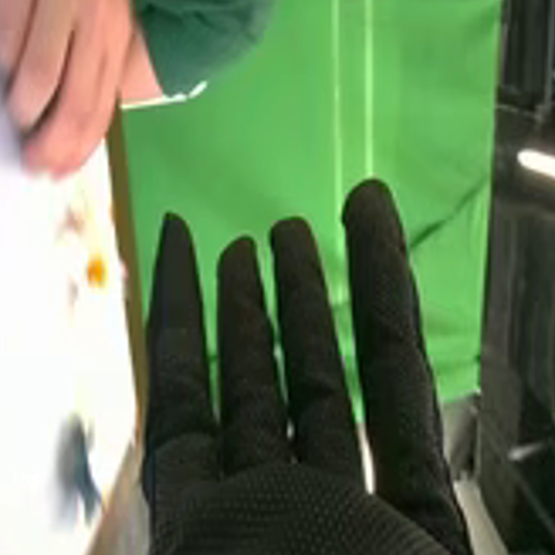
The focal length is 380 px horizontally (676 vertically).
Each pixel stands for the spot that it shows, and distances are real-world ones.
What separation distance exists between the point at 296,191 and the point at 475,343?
2.646 ft

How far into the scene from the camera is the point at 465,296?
4.798 ft

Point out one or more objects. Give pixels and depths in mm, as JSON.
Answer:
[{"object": "dark blue flower", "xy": [79, 468], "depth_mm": 300}]

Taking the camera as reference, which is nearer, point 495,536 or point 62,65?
point 62,65

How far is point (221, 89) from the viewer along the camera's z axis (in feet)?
4.317

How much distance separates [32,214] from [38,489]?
10.7 cm

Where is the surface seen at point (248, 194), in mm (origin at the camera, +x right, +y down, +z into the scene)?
(-100, -164, 1369)

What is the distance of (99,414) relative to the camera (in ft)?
1.174

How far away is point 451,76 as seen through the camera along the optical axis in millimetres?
1325

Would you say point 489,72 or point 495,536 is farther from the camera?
point 495,536

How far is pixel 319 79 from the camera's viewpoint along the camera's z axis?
1.316 meters

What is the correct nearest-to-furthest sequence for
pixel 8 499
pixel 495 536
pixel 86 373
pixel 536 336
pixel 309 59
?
pixel 8 499, pixel 86 373, pixel 309 59, pixel 536 336, pixel 495 536

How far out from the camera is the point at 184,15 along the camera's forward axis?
761mm

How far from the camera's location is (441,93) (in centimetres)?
133.6

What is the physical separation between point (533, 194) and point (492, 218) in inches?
16.59

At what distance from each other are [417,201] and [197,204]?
2.632 ft

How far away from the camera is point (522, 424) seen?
2.544 meters

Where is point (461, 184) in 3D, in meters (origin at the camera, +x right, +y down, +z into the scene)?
(0.690, -0.195, 1.399)
